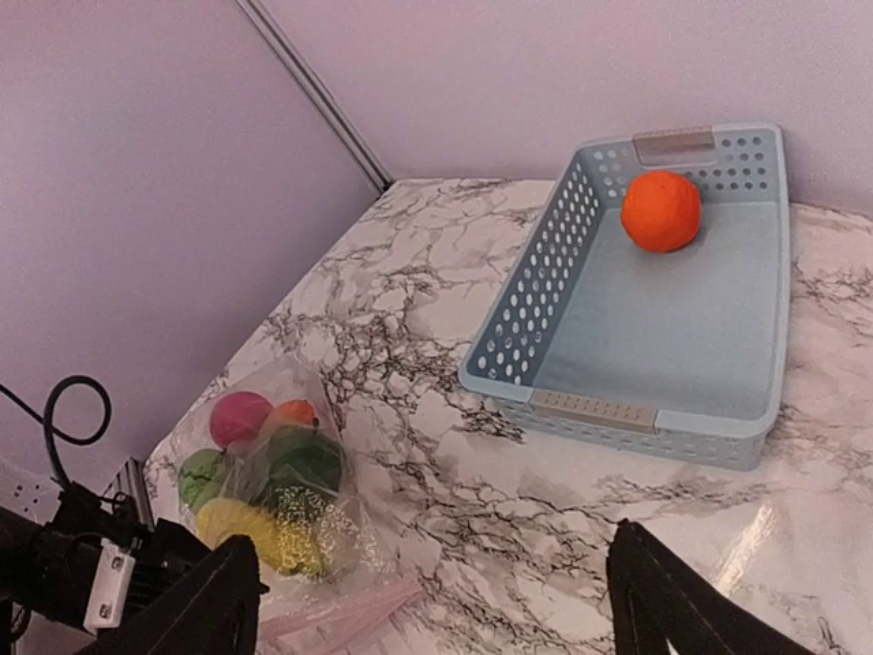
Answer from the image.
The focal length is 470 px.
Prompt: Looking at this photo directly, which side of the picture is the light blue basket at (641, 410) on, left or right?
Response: Right

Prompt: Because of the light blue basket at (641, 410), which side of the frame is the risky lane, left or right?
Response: Right

